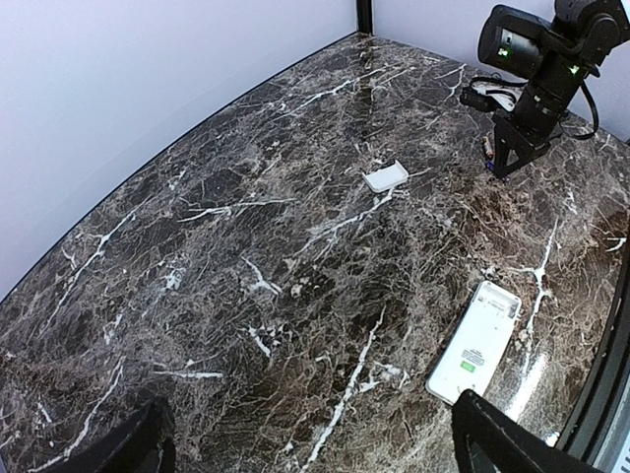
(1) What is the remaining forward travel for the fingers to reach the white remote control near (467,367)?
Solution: Close to 14.5 cm.
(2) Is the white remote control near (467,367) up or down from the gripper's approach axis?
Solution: It's down in the gripper's frame.
